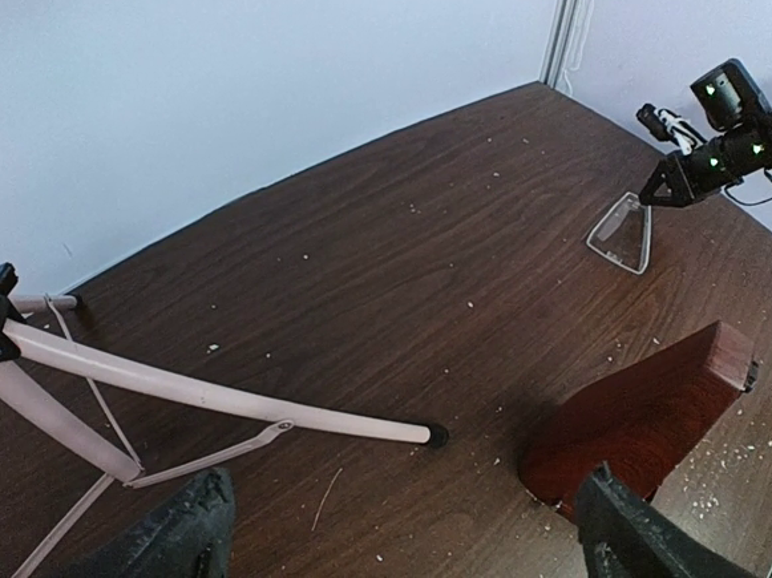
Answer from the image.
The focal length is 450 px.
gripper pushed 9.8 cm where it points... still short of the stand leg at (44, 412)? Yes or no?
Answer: no
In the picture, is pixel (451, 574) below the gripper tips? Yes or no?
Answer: yes
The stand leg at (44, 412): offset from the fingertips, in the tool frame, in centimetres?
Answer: left 18.3 cm, then down 4.9 cm, then forward 5.9 cm
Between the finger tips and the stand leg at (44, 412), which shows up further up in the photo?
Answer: the stand leg at (44, 412)
